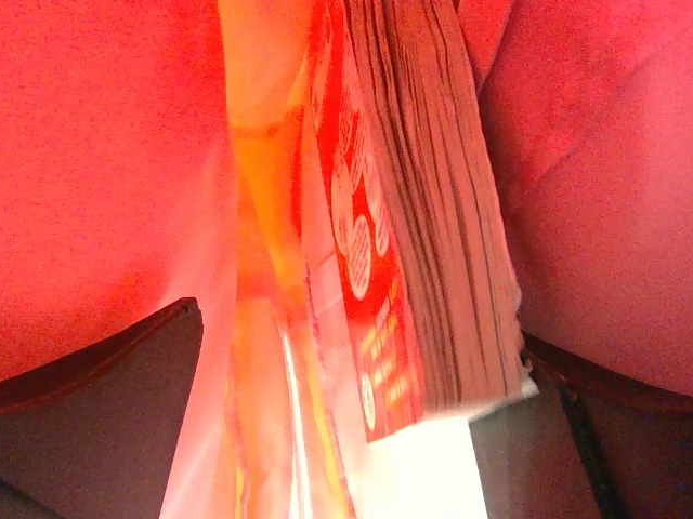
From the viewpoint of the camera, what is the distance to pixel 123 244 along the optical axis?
13.0 cm

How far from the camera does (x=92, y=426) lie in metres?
0.06

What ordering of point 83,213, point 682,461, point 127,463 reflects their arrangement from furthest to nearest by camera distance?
point 83,213, point 127,463, point 682,461

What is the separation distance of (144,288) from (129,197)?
0.03m

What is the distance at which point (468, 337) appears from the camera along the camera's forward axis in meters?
0.09

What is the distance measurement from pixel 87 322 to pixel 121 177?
1.64 inches

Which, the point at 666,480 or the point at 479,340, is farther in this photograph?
the point at 479,340

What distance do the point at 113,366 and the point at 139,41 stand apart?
0.09m

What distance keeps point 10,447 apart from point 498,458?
0.08 metres

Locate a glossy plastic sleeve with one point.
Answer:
(266, 324)

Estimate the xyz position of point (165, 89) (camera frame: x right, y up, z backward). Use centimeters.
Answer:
(-5.4, 5.0, -13.4)

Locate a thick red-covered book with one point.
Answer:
(418, 216)

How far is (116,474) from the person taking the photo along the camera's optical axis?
0.241 ft

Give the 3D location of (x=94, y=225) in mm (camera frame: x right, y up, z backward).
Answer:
(-69, 9, -124)

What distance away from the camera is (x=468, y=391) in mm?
84

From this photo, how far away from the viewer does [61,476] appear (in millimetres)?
60

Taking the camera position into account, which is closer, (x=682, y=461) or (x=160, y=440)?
(x=682, y=461)

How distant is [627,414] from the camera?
60 millimetres

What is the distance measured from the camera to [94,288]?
0.413 feet
